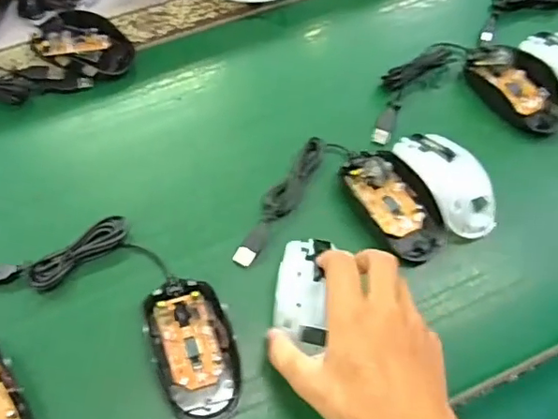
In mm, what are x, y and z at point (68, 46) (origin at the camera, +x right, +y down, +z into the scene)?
(-201, -155, 487)

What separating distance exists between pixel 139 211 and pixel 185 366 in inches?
5.48

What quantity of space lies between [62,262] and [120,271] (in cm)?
4.7

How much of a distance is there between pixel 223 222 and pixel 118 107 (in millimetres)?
152

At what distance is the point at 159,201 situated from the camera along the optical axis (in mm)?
464

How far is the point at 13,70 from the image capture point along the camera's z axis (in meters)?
0.485

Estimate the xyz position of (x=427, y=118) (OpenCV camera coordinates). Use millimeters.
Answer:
(132, -86, 549)

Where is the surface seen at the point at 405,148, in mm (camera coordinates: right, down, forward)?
(104, -53, 503)

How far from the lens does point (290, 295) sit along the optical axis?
41.9 centimetres

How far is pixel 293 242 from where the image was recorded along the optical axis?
45.3 cm

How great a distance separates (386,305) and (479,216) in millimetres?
160

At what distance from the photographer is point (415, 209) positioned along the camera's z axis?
485 mm

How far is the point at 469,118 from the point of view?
0.560m

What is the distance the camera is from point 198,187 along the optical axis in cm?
47.8

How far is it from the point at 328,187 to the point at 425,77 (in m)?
0.169

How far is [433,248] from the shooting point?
18.78 inches

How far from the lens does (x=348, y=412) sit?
0.339 meters

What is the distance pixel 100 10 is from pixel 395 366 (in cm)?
44.2
